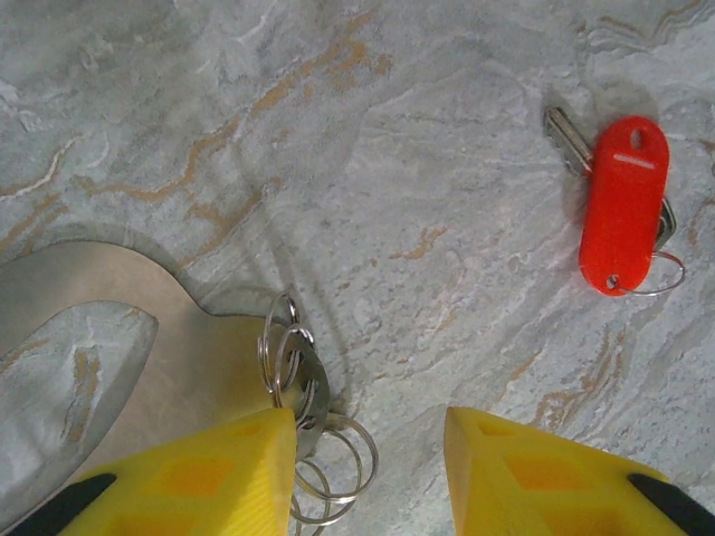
the red-headed key length estimate (inches) ... 1.9
